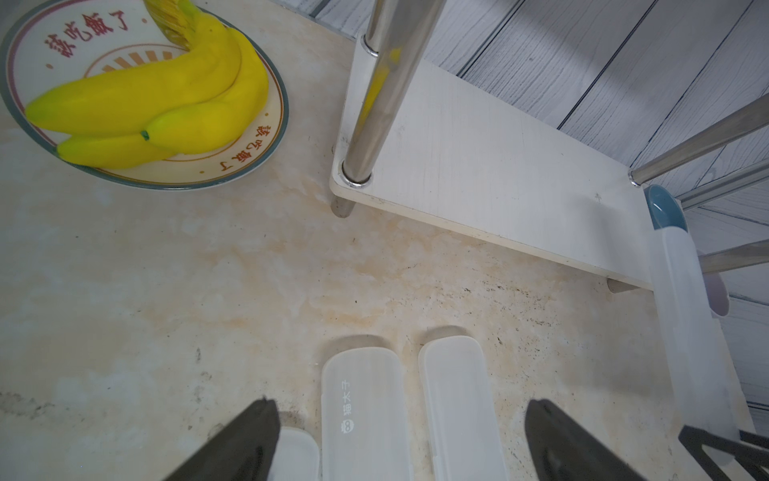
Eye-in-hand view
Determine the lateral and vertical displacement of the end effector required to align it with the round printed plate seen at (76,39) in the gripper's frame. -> Left: 26.9 cm; up: 13.7 cm.
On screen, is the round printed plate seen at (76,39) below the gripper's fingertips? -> No.
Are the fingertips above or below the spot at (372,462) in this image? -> Above.
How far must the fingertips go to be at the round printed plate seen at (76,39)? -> Around 37.4 cm.
